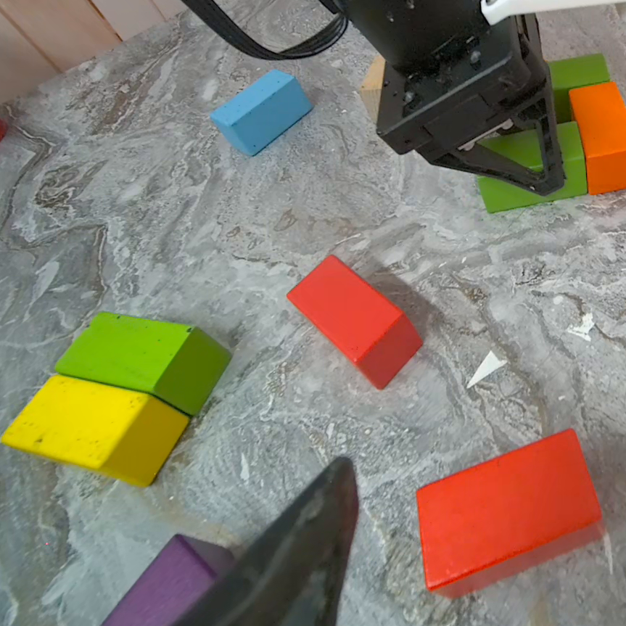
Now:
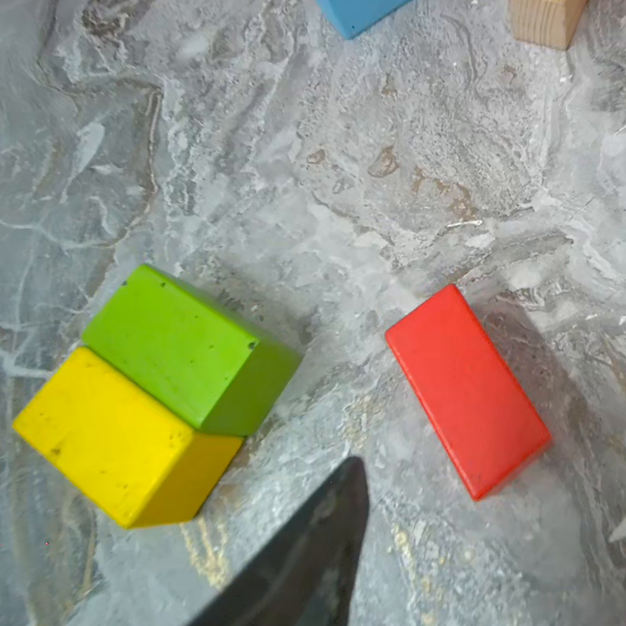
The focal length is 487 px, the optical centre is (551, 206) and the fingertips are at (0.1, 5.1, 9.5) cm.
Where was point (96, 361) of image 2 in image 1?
[67, 379]
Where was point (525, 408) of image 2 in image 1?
[399, 315]
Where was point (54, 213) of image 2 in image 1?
[18, 329]
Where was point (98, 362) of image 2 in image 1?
[68, 379]
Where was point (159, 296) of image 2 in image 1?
[115, 324]
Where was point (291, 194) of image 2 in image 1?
[215, 260]
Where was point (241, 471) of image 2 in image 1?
[188, 441]
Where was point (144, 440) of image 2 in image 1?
[110, 410]
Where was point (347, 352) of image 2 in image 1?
[266, 341]
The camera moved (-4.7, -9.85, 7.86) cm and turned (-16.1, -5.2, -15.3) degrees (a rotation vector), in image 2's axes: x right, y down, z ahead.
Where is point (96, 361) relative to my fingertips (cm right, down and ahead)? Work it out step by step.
In image 1: (67, 379)
Lens distortion: small
Without the rotation = (67, 379) rotated by (16.1, 5.2, 15.3) degrees = (148, 117)
Disparity in y = 117 − 361 = -244 px
Pixels from centre = 117 − 206 = -89 px
Depth = (focal length × move down − pixels from centre × move ahead) ÷ disparity = (487 × (-9.85) − (-89) × 7.86) ÷ (-244) = (-4796.95 − (-699.54)) ÷ (-244) = -4097.41 ÷ (-244) = 16.8 cm
Right of the camera ≈ -15.7 cm
Down from the camera ≈ 5.0 cm
From the fingertips = (right, down, depth) − fingertips = (-15.7, 5.0, 16.8) − (0.1, 5.1, 9.5) = (-15.8, -0.1, 7.3) cm
Between the fingers? no
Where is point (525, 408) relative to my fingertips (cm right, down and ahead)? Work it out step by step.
In image 1: (399, 315)
Lens distortion: small
Without the rotation = (399, 315) rotated by (16.1, 5.2, 15.3) degrees = (443, 140)
Disparity in y = 140 − 408 = -268 px
Pixels from centre = 140 − 206 = -66 px
Depth = (focal length × move down − pixels from centre × move ahead) ÷ disparity = (487 × (-9.85) − (-66) × 7.86) ÷ (-268) = (-4796.95 − (-518.76)) ÷ (-268) = -4278.19 ÷ (-268) = 16.0 cm
Right of the camera ≈ -0.9 cm
Down from the camera ≈ 6.2 cm
From the fingertips = (right, down, depth) − fingertips = (-0.9, 6.2, 16.0) − (0.1, 5.1, 9.5) = (-1.0, 1.1, 6.5) cm
Between the fingers? no
